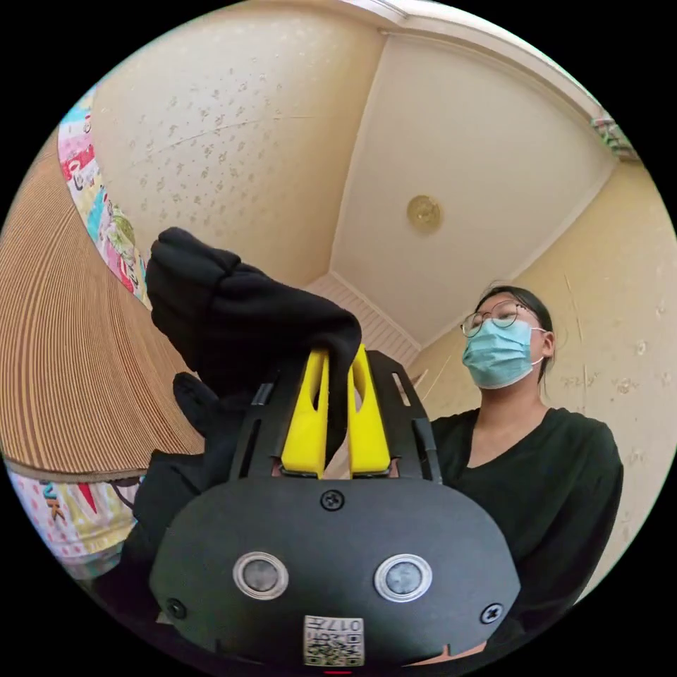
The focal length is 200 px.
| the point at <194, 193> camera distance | 102.8 cm |
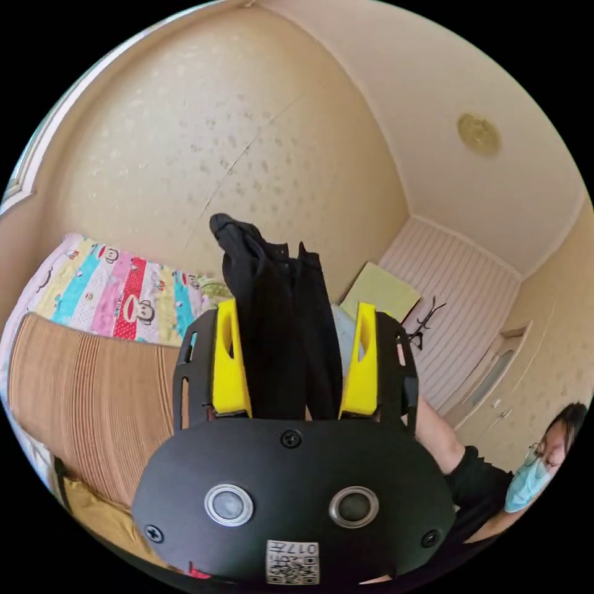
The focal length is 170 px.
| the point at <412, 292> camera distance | 216.1 cm |
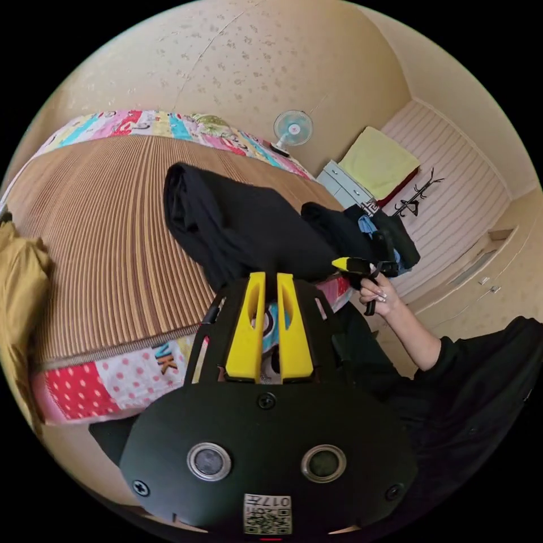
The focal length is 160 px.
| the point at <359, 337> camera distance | 44.4 cm |
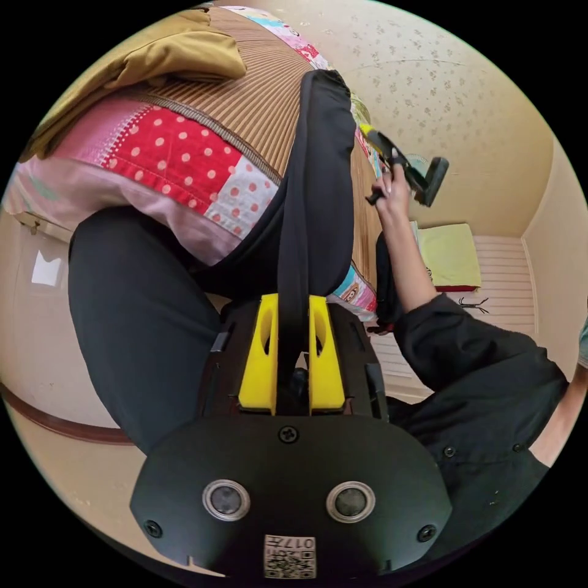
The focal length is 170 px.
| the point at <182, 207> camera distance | 14.6 cm |
